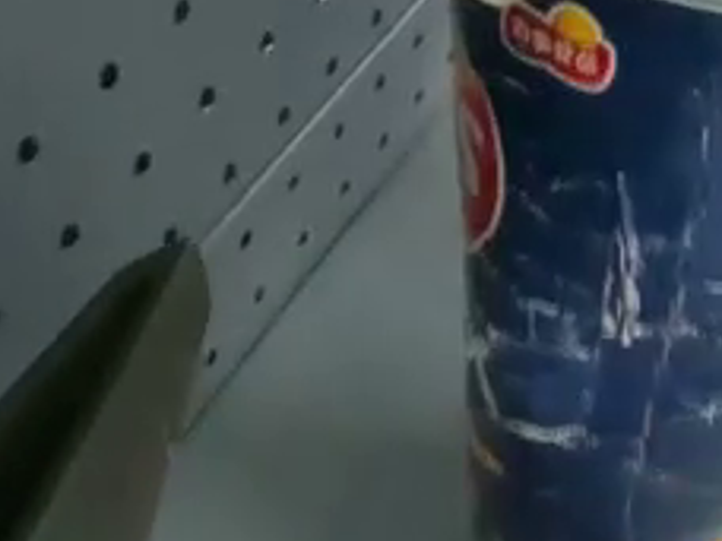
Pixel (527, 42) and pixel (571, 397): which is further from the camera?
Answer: Pixel (571, 397)
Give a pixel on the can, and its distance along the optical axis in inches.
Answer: (698, 311), 5 inches
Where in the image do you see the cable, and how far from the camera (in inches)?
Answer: I can't spot any cable.
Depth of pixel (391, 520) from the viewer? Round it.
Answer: About 11 inches
